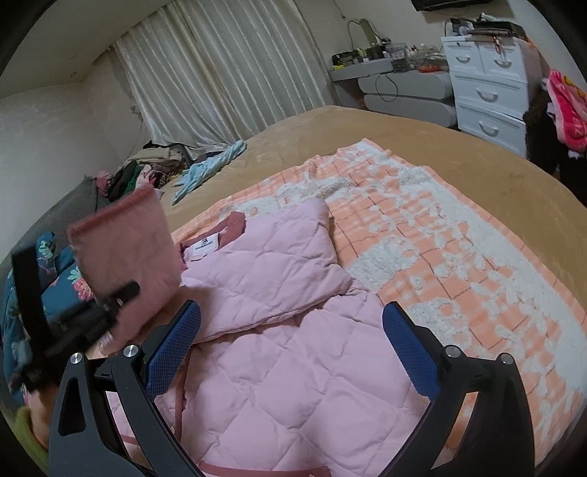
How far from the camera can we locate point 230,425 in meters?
0.17

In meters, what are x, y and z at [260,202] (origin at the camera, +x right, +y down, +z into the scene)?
(-0.081, -0.098, 0.569)

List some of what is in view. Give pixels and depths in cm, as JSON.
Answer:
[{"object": "tan bed", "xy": [367, 128], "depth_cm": 70.2}, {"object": "pink quilted jacket", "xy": [294, 367], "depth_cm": 20.5}, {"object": "orange-and-white checked blanket", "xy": [440, 257], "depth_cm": 24.2}, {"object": "light blue garment", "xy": [209, 169], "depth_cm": 106.4}]

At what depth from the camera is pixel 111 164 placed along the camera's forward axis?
80.14 inches

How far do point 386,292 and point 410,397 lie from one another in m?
0.13

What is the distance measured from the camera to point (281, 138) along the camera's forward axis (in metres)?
1.07

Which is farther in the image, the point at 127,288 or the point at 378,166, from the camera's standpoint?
the point at 378,166

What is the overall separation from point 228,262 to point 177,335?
26.0 cm

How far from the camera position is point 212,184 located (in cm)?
95.0

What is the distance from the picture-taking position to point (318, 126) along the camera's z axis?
978mm

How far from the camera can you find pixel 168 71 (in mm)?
1745

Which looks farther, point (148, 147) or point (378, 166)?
point (148, 147)

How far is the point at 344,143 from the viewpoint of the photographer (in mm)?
663

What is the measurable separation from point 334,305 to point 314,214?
152 mm

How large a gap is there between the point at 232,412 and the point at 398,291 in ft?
0.75

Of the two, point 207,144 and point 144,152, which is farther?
point 207,144

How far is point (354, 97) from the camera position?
229.3 centimetres

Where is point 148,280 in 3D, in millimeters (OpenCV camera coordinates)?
(-182, 51, 241)
